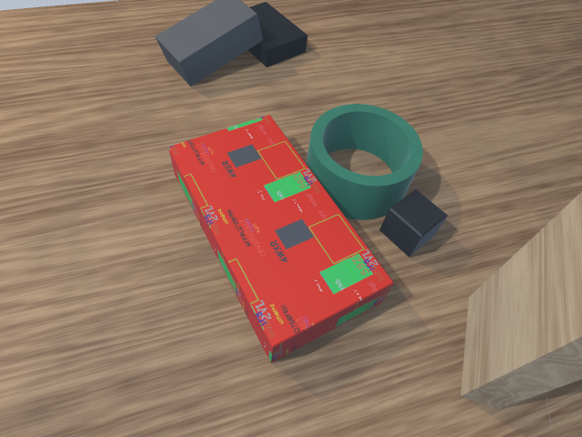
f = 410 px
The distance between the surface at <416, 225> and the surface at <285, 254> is 10.8 cm.
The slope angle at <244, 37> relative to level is 90 deg.
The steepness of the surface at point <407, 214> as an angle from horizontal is 1 deg.
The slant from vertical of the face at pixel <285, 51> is 0 deg.
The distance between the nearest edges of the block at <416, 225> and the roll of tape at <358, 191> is 0.7 cm.
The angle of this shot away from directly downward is 35 deg.
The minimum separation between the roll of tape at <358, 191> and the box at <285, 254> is 0.6 cm.
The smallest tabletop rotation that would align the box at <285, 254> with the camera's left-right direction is 61 deg.
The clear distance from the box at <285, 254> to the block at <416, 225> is 3.9 cm.
